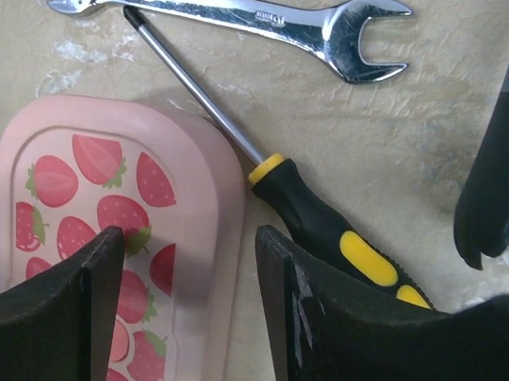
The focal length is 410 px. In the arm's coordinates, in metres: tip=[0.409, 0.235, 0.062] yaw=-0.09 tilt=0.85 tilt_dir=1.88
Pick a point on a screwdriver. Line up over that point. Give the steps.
Screwdriver: at (324, 235)
Going straight down, the gripper lands at: (189, 245)
Gap right in the image ≈ 0.044 m
Gap up in the image ≈ 0.002 m
Image right, in the arm's axes = (cos(yaw), sin(yaw)) = (cos(-0.09), sin(-0.09)) = (0.996, -0.090)
Image up, in the arm's axes = (-sin(yaw), cos(yaw)) = (0.090, 0.996)
Move = gap right × image right + gap up × image up = 0.044 × (0.996, -0.090) + 0.002 × (0.090, 0.996) = (0.044, -0.002) m
Target = tip + move = (0.409, 0.235) + (0.044, -0.002) = (0.453, 0.233) m
Distance to move = √(0.044² + (-0.002)²) = 0.044 m
Lined up already (within 0.02 m)? 0.044 ≥ 0.02, so no
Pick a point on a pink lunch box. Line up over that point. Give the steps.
Pink lunch box: at (108, 163)
Going straight down, the gripper lands at: (189, 245)
Gap right in the image ≈ -0.028 m
Gap up in the image ≈ 0.030 m
Image right, in the arm's axes = (cos(yaw), sin(yaw)) = (cos(-0.09), sin(-0.09)) = (0.996, -0.090)
Image up, in the arm's axes = (-sin(yaw), cos(yaw)) = (0.090, 0.996)
Move = gap right × image right + gap up × image up = -0.028 × (0.996, -0.090) + 0.030 × (0.090, 0.996) = (-0.025, 0.032) m
Target = tip + move = (0.409, 0.235) + (-0.025, 0.032) = (0.384, 0.267) m
Distance to move = √((-0.025)² + 0.032²) = 0.041 m
Lined up already (within 0.02 m)? 0.041 ≥ 0.02, so no
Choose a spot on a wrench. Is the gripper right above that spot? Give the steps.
Wrench: at (321, 30)
Going straight down, the gripper lands at: (189, 245)
Gap right in the image ≈ 0.041 m
Gap up in the image ≈ 0.080 m
Image right, in the arm's axes = (cos(yaw), sin(yaw)) = (cos(-0.09), sin(-0.09)) = (0.996, -0.090)
Image up, in the arm's axes = (-sin(yaw), cos(yaw)) = (0.090, 0.996)
Move = gap right × image right + gap up × image up = 0.041 × (0.996, -0.090) + 0.080 × (0.090, 0.996) = (0.048, 0.076) m
Target = tip + move = (0.409, 0.235) + (0.048, 0.076) = (0.457, 0.311) m
Distance to move = √(0.048² + 0.076²) = 0.090 m
Lined up (within 0.02 m)? 0.090 ≥ 0.02, so no
